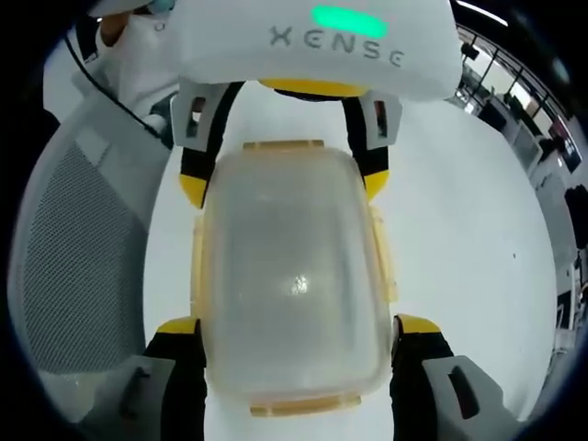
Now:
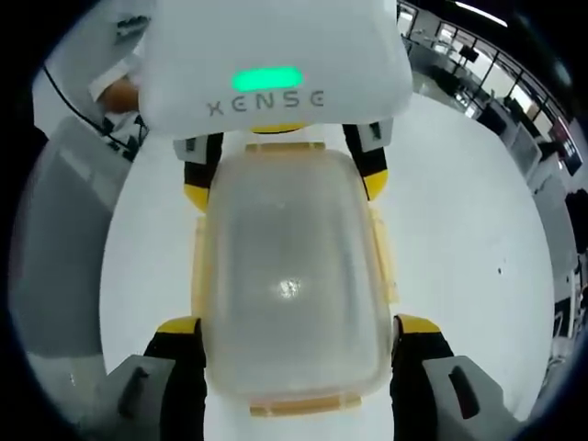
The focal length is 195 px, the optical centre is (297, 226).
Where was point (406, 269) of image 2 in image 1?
[455, 252]
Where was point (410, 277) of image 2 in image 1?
[458, 258]
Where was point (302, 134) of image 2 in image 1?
hidden
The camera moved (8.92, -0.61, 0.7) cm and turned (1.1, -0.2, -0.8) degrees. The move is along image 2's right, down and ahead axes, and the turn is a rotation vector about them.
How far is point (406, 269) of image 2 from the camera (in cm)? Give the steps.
In image 1: (455, 252)
Lens distortion: too large to triangulate
Depth ≈ 18.3 cm
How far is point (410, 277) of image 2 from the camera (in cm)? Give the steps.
In image 1: (458, 258)
Lens distortion: too large to triangulate
Depth ≈ 18.0 cm
